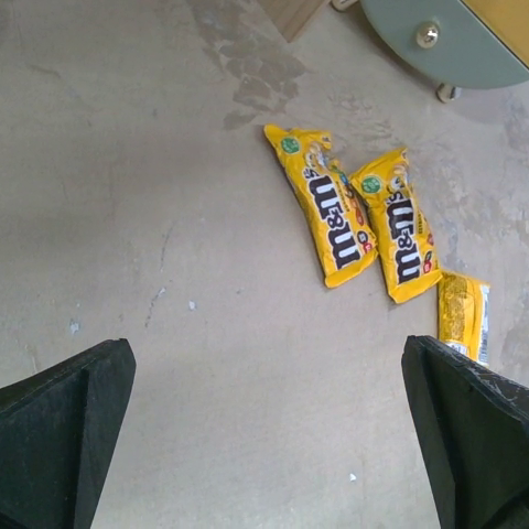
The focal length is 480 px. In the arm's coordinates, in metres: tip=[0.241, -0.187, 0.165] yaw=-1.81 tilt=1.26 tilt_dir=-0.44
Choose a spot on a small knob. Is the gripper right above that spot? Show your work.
Small knob: at (428, 33)
Spot straight below the gripper: (139, 397)
Offset right in the image ≈ 0.203 m
Offset up in the image ≈ 0.326 m
Image right, in the arm's axes = (cos(yaw), sin(yaw)) = (cos(-1.81), sin(-1.81)) = (-0.237, -0.972)
Image up, in the arm's axes = (-sin(yaw), cos(yaw)) = (0.972, -0.237)
Move = offset right × image right + offset up × image up = 0.203 × (-0.237, -0.972) + 0.326 × (0.972, -0.237) = (0.269, -0.275) m
Goal = tip + move = (0.241, -0.187) + (0.269, -0.275) = (0.510, -0.462) m
Length of the move = √(0.269² + (-0.275)²) = 0.385 m
Lined up (within 0.02 m)? 0.385 ≥ 0.02, so no
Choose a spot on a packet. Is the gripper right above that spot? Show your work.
Packet: at (343, 236)
Spot straight below the gripper: (139, 397)
Offset right in the image ≈ 0.135 m
Offset up in the image ≈ 0.126 m
Image right, in the arm's axes = (cos(yaw), sin(yaw)) = (cos(-1.81), sin(-1.81)) = (-0.237, -0.972)
Image up, in the arm's axes = (-sin(yaw), cos(yaw)) = (0.972, -0.237)
Move = offset right × image right + offset up × image up = 0.135 × (-0.237, -0.972) + 0.126 × (0.972, -0.237) = (0.090, -0.161) m
Goal = tip + move = (0.241, -0.187) + (0.090, -0.161) = (0.331, -0.348) m
Length of the move = √(0.090² + (-0.161)²) = 0.184 m
Lined up (within 0.02 m)? 0.184 ≥ 0.02, so no
